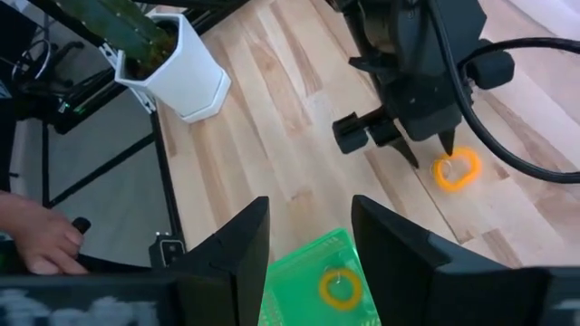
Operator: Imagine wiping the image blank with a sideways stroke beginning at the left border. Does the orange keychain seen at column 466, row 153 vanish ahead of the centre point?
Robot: no
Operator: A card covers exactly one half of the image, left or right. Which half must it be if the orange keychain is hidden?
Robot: right
